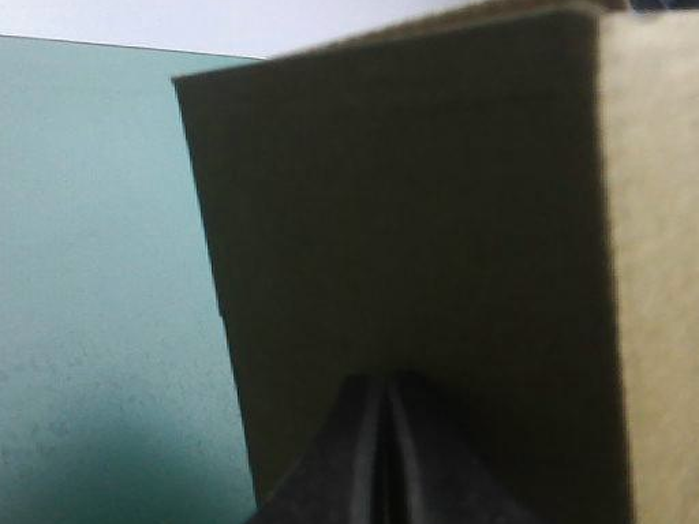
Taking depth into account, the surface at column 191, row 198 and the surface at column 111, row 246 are 9.5 centimetres apart.
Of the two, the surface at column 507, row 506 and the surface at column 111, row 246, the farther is the surface at column 111, row 246.
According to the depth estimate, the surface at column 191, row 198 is 58.9 centimetres from the camera.
